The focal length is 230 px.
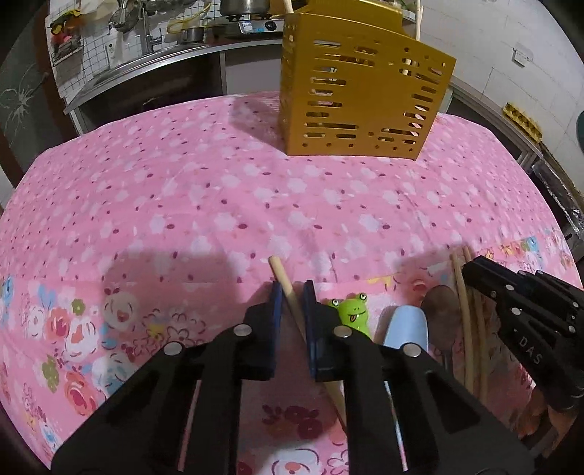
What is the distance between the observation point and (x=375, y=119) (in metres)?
0.18

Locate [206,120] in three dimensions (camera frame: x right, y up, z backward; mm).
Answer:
(-102, 135, -233)

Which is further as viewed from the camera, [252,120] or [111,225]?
[252,120]

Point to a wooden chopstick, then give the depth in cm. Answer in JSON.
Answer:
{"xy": [280, 271], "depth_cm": 13.4}

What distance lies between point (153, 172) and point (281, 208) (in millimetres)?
128

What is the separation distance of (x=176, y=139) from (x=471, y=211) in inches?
12.82

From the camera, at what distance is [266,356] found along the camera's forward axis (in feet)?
0.23

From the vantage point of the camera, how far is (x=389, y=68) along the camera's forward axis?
135 mm

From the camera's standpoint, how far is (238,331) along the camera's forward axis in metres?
0.08

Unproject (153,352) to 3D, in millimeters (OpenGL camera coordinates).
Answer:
(-79, -69, -98)

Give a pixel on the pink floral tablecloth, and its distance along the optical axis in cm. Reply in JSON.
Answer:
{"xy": [181, 183], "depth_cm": 17.0}

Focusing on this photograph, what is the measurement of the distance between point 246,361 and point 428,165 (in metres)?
0.26

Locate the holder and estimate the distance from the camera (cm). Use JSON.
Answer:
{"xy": [360, 92], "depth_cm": 15.4}

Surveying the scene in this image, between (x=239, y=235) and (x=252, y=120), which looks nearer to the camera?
(x=239, y=235)

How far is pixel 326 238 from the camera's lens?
5.91 inches

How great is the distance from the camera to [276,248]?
0.14m

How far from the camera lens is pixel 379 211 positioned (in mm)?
168

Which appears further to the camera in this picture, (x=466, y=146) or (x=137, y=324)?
(x=466, y=146)

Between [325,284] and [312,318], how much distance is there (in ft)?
0.14

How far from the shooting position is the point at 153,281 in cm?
12.3
